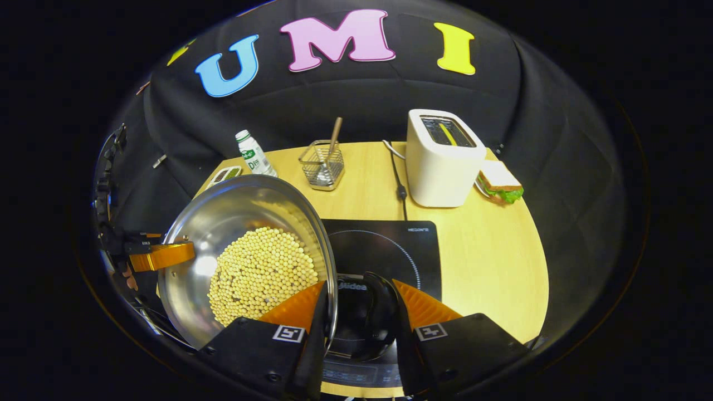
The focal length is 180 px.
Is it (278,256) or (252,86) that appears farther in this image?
(252,86)

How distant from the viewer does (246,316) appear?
0.15m

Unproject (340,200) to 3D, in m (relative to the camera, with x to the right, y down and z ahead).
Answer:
(-0.041, -0.011, 0.405)

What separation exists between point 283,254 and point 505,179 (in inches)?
18.82

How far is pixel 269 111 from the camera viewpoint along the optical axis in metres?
0.53

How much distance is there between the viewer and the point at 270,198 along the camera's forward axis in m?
0.20

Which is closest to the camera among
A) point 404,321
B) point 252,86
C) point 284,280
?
point 404,321

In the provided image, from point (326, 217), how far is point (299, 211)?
205 mm

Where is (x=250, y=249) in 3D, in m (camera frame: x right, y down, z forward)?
(-0.150, 0.070, 0.210)

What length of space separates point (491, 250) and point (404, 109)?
0.58 m

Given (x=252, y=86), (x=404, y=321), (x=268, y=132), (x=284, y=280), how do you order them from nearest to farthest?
1. (x=404, y=321)
2. (x=284, y=280)
3. (x=252, y=86)
4. (x=268, y=132)

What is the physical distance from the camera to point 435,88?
47.3 centimetres

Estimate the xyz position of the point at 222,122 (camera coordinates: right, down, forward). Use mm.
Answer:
(-545, -376, 489)

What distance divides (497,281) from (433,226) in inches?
7.19

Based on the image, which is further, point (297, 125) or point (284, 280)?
point (297, 125)

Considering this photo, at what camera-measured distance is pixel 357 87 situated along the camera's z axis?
494 millimetres

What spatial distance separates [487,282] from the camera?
233mm

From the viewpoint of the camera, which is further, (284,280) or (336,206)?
(336,206)

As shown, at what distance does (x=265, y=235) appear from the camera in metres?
0.22

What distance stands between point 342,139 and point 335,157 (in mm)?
294

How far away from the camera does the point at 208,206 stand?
0.20 metres

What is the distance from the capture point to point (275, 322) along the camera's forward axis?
7.0cm

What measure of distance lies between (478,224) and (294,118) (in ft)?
2.31
